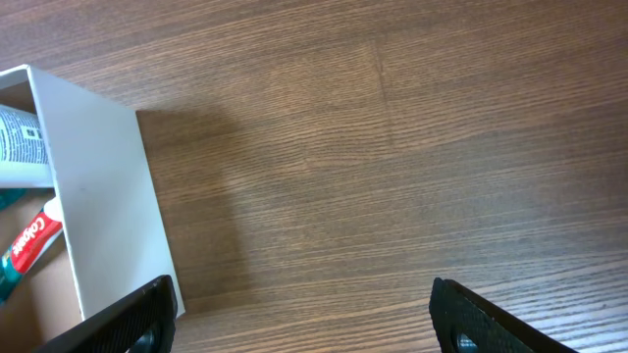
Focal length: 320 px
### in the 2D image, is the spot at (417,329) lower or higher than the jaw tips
In the 2D image, the spot at (417,329) appears lower than the jaw tips.

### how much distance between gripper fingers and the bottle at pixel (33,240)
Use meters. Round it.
The bottle at pixel (33,240) is located 0.27 m from the end effector's fingertips.

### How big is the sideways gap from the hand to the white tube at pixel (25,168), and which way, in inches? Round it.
The side-to-side move that centers the gripper on the white tube at pixel (25,168) is 7 in to the left.

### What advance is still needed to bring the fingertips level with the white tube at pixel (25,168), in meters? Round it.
Depth-wise, along the approach, the white tube at pixel (25,168) lies in front of the fingers by 0.11 m.

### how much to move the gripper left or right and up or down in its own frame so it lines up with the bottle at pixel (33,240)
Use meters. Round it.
Aligning the claw with the bottle at pixel (33,240) in the end effector's frame takes 0.22 m to the left and 0.08 m down.

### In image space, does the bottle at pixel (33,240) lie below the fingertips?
No.

